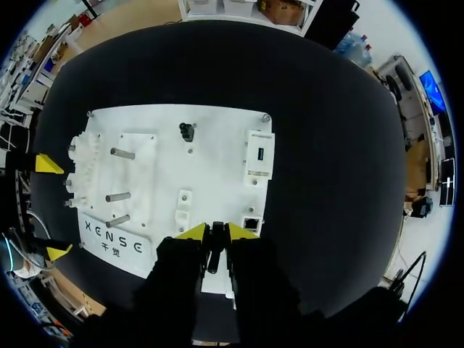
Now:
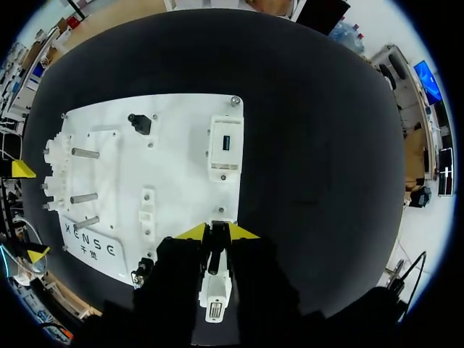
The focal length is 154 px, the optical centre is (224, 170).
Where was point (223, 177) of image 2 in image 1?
[255, 183]
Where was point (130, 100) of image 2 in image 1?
[167, 107]
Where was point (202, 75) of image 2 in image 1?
[235, 91]
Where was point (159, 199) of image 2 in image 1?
[196, 199]
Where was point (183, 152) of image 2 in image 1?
[220, 159]
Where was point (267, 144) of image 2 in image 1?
[290, 156]
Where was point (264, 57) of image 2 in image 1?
[288, 78]
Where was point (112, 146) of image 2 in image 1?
[149, 148]
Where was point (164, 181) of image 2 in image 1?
[202, 184]
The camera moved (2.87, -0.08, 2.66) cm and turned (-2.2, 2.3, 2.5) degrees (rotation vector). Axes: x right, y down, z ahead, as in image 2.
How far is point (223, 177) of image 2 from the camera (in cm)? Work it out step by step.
In image 1: (255, 183)
Lens distortion: small
Corrected for the turn = (255, 183) rotated by (2.2, -2.3, -2.5) degrees = (249, 176)
Shift in x = 249 − 223 = 26 px
Pixels from centre = 249 − 224 = 25 px
Depth = (focal length × move right − pixels from centre × move ahead) / shift = (154 × 2.87 − 25 × 2.66) / 26 = (441.98 − 66.5) / 26 = 375.48 / 26 = 14.4 cm
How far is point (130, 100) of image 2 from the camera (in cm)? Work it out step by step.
In image 1: (167, 107)
Lens distortion: too large to triangulate
Depth ≈ 14.8 cm
